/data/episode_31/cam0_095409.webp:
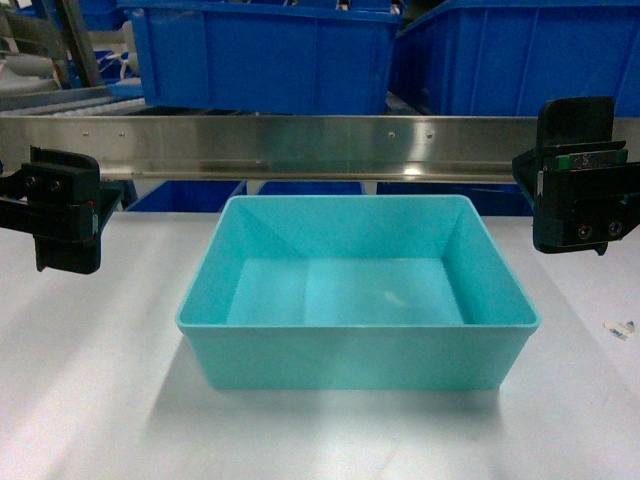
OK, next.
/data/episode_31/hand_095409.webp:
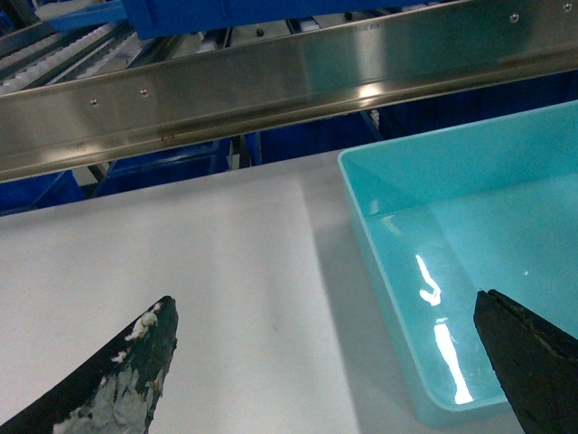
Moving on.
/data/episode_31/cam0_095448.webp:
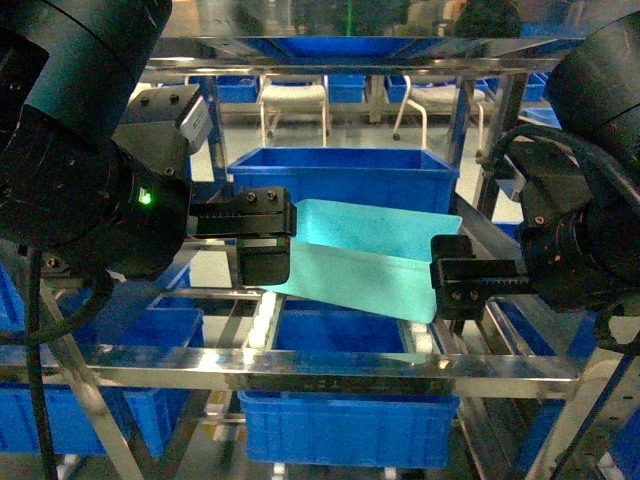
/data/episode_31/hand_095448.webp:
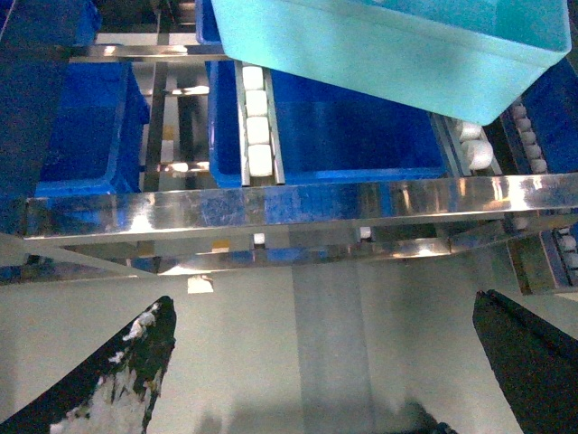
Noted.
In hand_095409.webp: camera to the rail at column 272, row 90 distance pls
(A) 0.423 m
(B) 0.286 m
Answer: (A) 0.423 m
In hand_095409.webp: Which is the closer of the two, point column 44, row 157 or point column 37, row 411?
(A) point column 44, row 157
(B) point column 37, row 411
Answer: (B) point column 37, row 411
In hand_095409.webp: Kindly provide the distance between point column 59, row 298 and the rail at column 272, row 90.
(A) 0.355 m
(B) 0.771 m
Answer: (A) 0.355 m
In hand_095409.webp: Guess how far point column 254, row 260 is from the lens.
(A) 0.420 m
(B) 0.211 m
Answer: (A) 0.420 m
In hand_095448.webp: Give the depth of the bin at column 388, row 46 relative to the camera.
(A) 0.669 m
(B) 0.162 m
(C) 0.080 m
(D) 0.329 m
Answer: (D) 0.329 m
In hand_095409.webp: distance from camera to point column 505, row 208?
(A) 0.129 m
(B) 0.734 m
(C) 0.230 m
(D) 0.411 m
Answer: (D) 0.411 m
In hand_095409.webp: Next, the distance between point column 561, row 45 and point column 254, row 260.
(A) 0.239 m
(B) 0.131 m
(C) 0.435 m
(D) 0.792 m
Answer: (C) 0.435 m
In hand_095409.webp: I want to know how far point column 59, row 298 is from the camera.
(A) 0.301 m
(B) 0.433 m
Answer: (B) 0.433 m
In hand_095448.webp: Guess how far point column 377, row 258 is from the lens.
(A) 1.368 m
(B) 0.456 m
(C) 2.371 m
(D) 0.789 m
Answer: (D) 0.789 m
